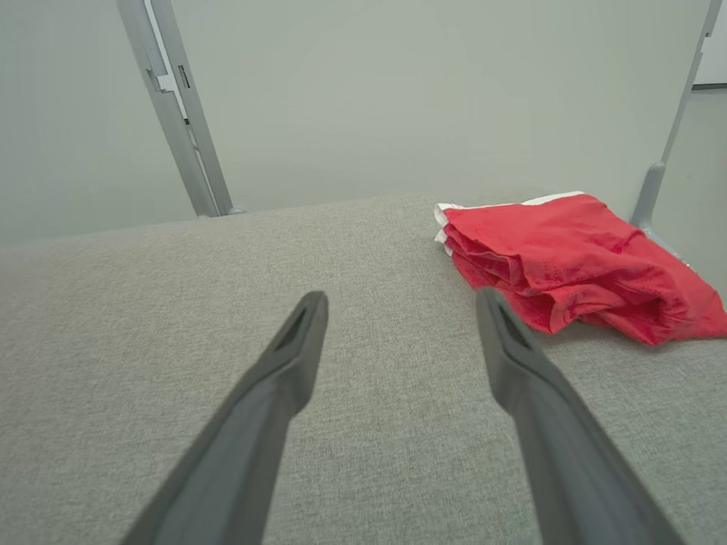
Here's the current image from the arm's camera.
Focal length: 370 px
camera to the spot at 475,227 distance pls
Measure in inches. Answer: Approx. 11.3 inches.
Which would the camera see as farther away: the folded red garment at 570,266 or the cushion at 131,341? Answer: The cushion.
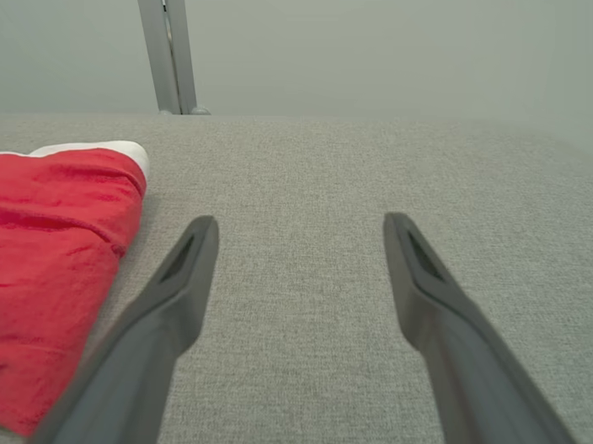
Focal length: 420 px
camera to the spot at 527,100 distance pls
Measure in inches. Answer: Approx. 30.2 inches.
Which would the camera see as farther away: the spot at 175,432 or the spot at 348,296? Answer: The spot at 348,296.
